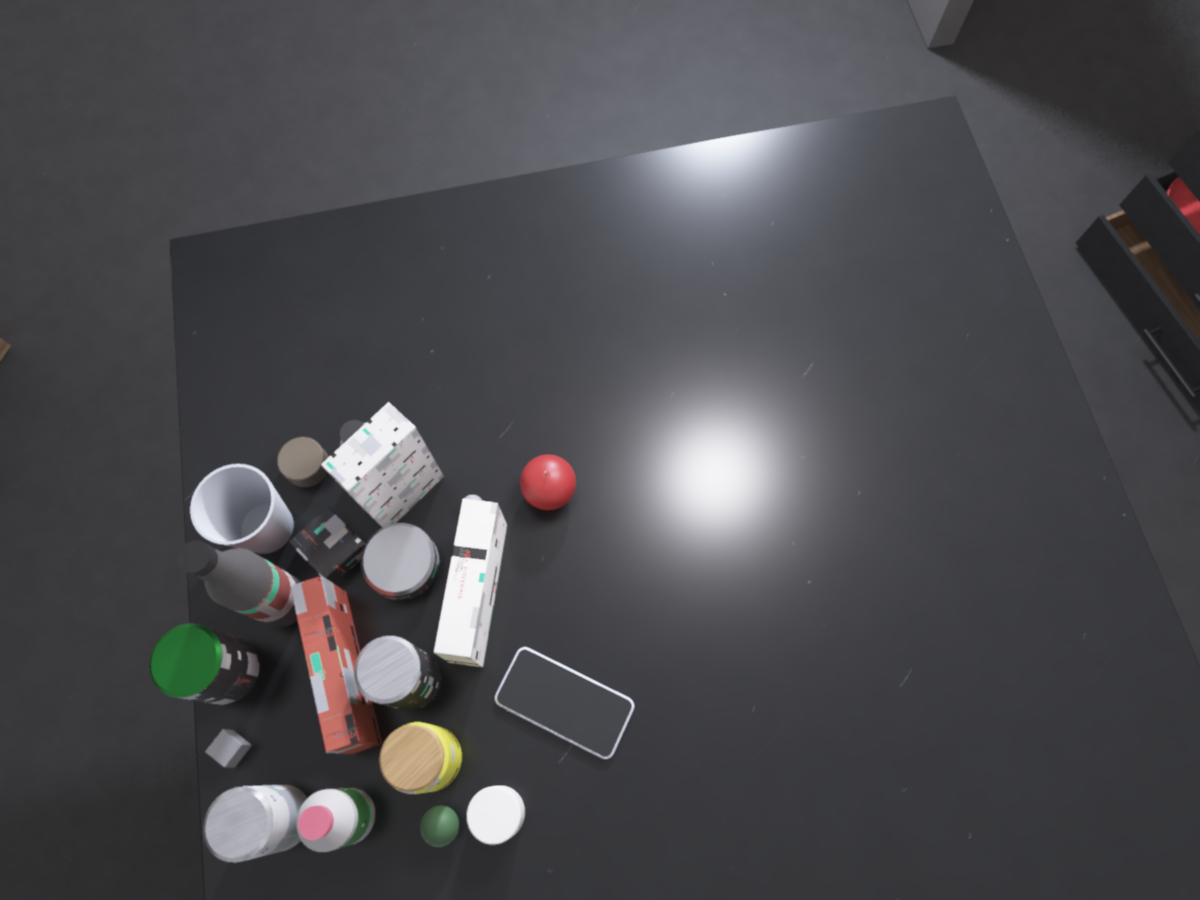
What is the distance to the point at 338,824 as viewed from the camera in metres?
0.86

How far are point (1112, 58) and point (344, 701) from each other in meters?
2.25

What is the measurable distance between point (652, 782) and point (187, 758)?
3.452ft

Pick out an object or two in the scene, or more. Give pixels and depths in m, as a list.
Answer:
- can (400, 561): 1.010 m
- cylinder (302, 461): 1.059 m

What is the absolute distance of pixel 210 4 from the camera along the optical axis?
2.21 m

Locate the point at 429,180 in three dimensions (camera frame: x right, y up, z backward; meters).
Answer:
(-0.388, 0.613, -2.024)

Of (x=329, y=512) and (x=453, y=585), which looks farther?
(x=329, y=512)

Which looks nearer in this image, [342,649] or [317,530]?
[342,649]

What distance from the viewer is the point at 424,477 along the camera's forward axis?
1.03 meters

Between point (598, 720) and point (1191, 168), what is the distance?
61.60 inches

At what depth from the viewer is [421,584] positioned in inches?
39.53

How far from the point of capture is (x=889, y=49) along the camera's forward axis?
6.995 feet

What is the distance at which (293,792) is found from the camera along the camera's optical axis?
932 millimetres

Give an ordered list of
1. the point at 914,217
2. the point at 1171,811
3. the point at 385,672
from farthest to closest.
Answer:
the point at 914,217
the point at 1171,811
the point at 385,672

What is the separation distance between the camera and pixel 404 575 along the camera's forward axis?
1005 millimetres

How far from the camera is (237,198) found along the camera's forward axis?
201.4 cm

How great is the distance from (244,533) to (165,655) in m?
0.19

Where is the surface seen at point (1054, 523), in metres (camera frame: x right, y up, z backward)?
(0.537, -0.087, -1.051)
